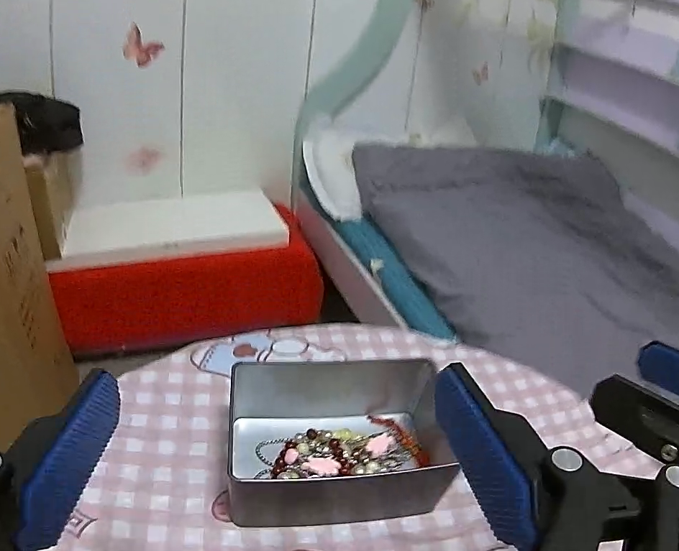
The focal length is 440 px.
From where the picture was taken, the spot at 293,21 is about 118 centimetres away.
The image puts the spot at 14,100 at a depth of 76 centimetres.
In camera coordinates, the spot at 610,200 has a depth of 140 centimetres.
The front-to-back separation from the spot at 426,517 back to the spot at 155,280 is 80 centimetres.
The distance of the spot at 155,280 from the spot at 14,100 is about 58 centimetres.
